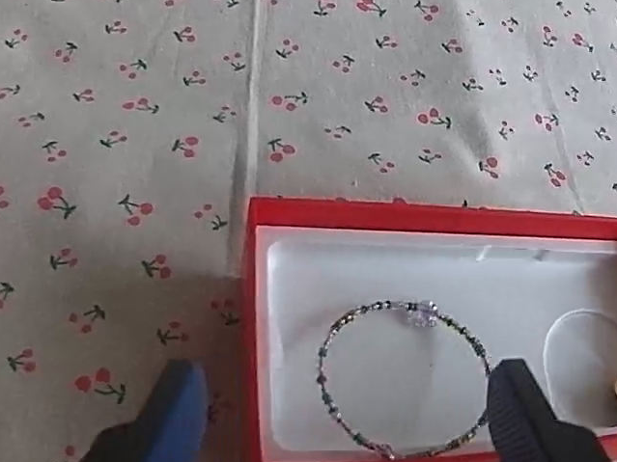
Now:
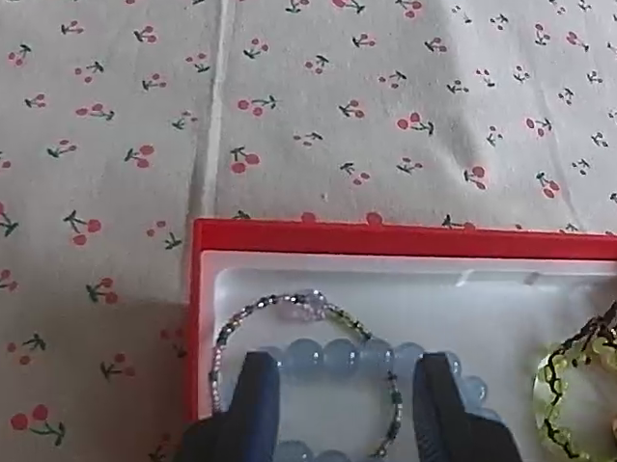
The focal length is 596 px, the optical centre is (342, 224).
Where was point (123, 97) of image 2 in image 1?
[166, 93]
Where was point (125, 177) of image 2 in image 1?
[172, 166]
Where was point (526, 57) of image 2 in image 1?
[535, 57]
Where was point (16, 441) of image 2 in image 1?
[81, 401]
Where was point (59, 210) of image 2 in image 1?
[113, 195]
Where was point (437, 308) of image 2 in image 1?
[458, 280]
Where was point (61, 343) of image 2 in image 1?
[120, 313]
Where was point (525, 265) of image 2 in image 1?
[535, 243]
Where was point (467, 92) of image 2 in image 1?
[481, 89]
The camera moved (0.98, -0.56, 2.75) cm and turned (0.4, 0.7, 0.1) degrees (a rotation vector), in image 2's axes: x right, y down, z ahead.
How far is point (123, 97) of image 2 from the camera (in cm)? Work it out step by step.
Match in image 1: (166, 93)
Lens distortion: too large to triangulate
Depth by eye ~ 27.0 cm
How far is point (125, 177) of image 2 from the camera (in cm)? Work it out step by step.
Match in image 1: (172, 166)
Lens distortion: too large to triangulate
Depth by eye ~ 23.7 cm
